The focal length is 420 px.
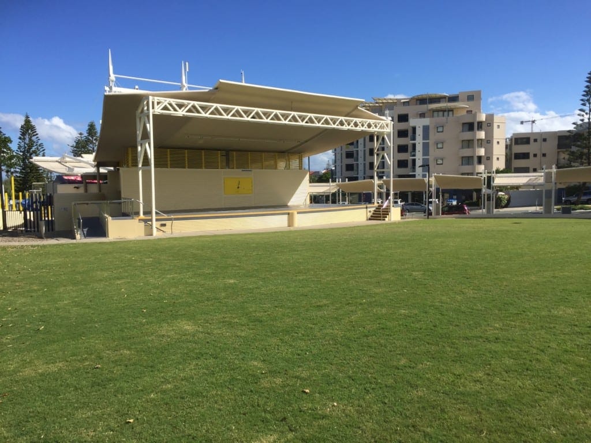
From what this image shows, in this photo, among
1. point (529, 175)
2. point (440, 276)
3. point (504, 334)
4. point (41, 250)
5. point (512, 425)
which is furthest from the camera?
point (529, 175)

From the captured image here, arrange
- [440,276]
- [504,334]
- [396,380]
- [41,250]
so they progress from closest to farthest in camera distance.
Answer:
1. [396,380]
2. [504,334]
3. [440,276]
4. [41,250]

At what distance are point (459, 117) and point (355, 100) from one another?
5056 cm

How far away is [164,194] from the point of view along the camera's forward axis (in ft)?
87.8

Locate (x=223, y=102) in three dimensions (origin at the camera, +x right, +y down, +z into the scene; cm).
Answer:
(-356, -583, 2064)

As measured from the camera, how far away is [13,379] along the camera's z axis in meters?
3.97

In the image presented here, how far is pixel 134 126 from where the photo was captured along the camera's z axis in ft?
73.5

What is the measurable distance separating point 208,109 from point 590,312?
18.7 meters

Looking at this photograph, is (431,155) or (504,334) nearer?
(504,334)

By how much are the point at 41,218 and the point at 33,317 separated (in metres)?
18.2

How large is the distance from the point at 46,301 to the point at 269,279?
12.3ft

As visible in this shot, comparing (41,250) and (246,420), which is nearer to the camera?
(246,420)

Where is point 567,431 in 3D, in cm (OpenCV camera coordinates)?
(191, 148, 296)

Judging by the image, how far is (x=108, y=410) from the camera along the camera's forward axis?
11.0ft

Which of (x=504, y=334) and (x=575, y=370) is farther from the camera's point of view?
(x=504, y=334)

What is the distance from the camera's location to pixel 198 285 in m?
7.70

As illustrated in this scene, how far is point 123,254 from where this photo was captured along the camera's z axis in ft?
40.3

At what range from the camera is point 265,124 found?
80.1 feet

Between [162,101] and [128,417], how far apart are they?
1700cm

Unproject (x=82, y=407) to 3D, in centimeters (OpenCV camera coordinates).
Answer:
(-173, 151, 341)

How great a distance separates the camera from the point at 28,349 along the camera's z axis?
4711 millimetres

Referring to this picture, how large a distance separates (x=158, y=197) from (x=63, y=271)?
57.4 feet

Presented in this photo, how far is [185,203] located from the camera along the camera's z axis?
2764cm
